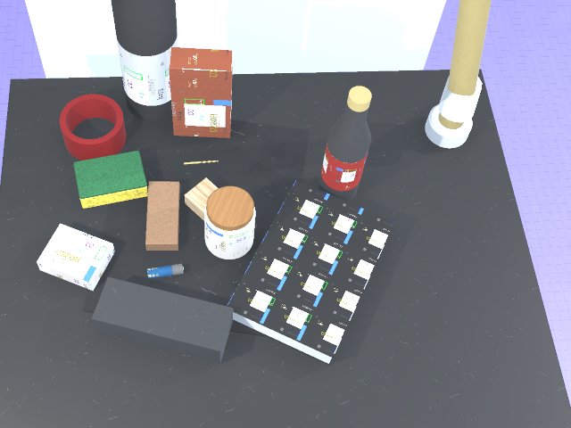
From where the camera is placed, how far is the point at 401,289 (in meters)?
1.20

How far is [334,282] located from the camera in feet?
3.80

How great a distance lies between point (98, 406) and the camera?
108.1 cm

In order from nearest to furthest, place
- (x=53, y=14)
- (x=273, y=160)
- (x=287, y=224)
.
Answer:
(x=287, y=224)
(x=273, y=160)
(x=53, y=14)

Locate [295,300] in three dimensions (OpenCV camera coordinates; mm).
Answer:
(14, 120, 1138)

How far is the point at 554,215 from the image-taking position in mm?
2169

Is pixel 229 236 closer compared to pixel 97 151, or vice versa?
pixel 229 236

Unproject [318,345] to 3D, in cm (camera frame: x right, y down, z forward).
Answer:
(4.4, 17.7, 110.8)

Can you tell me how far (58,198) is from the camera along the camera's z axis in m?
1.23

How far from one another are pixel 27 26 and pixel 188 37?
904mm

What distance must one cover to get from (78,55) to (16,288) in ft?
2.22

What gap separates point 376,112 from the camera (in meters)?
1.36

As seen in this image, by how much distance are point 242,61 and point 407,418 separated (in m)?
0.91

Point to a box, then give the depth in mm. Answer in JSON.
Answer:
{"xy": [162, 216], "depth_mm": 1204}

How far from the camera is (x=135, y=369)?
3.639 feet

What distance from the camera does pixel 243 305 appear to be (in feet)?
3.70

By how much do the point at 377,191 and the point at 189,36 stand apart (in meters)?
0.60

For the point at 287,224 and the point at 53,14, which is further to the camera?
the point at 53,14
